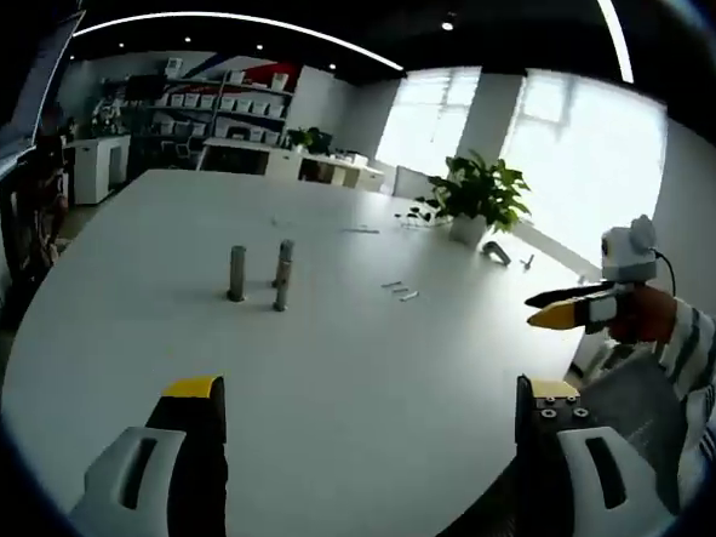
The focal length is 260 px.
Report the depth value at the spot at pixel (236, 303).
Its depth is about 30.3 cm.
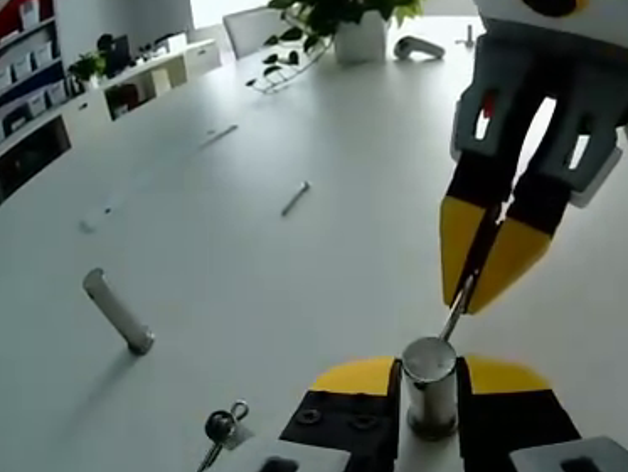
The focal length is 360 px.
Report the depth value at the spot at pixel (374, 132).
Its depth is about 43.3 cm.
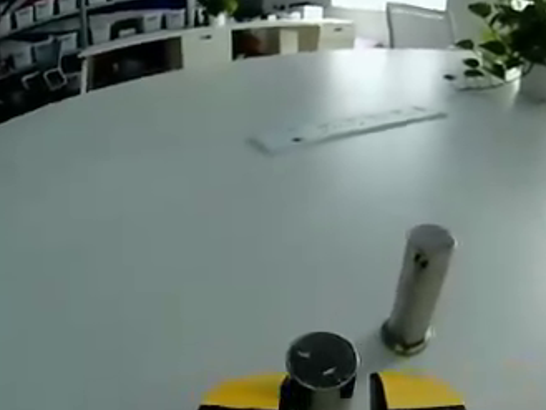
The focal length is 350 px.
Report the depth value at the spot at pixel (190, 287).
Its depth is about 20.1 cm.
